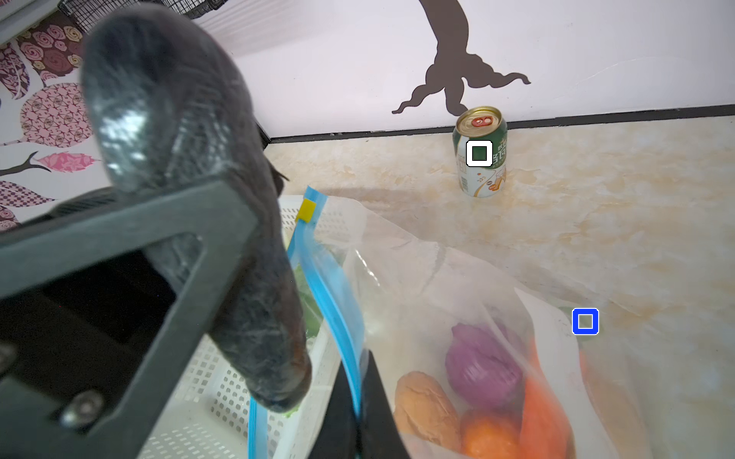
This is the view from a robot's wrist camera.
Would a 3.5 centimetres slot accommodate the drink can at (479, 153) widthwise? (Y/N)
N
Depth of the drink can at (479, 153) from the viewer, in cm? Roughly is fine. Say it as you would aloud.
thirty-three centimetres
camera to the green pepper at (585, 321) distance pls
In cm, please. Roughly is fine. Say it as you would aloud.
twenty-seven centimetres
